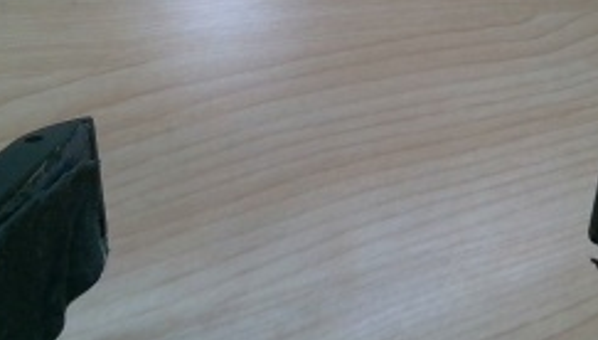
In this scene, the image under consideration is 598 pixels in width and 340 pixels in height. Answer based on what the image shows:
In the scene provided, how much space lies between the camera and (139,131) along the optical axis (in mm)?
157

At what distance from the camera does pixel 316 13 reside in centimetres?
20.3

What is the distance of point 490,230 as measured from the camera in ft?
0.516

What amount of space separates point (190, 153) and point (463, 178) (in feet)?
0.275

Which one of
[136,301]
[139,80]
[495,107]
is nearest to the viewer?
[136,301]

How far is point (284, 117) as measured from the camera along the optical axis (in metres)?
0.170

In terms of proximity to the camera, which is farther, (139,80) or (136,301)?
(139,80)

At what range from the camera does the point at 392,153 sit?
6.62 inches

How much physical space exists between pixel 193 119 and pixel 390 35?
0.284 ft

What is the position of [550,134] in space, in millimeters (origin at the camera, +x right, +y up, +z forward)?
(87, 13, 185)

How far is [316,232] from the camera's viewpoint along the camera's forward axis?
0.483 feet

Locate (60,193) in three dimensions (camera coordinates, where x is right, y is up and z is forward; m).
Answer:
(-0.035, -0.003, 0.077)

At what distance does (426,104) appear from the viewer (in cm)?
18.4

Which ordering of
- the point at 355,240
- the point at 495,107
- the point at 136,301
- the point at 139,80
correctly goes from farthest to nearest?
1. the point at 495,107
2. the point at 139,80
3. the point at 355,240
4. the point at 136,301

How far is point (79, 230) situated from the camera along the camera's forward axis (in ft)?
0.277

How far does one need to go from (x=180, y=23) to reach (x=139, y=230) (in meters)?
0.083

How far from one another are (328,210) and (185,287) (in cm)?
4.4

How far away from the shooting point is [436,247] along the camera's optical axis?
0.151 m

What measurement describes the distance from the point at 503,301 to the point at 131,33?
0.470 ft

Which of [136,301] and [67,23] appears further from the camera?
[67,23]

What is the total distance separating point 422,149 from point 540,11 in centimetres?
10.9

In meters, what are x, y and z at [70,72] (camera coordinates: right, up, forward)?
(-0.072, 0.031, 0.166)
